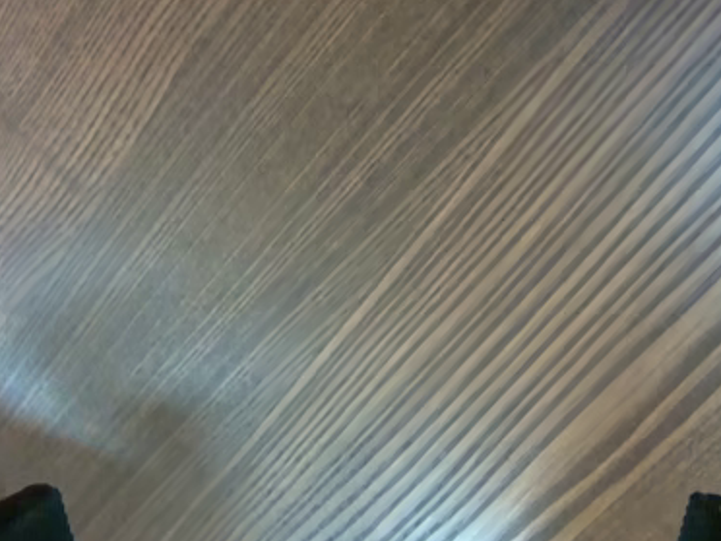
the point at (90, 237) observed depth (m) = 0.286
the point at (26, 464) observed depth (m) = 0.314
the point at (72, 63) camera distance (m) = 0.270
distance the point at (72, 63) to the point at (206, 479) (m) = 0.199
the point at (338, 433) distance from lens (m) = 0.292
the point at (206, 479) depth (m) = 0.304
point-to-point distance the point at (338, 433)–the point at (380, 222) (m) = 0.101
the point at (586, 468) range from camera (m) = 0.282
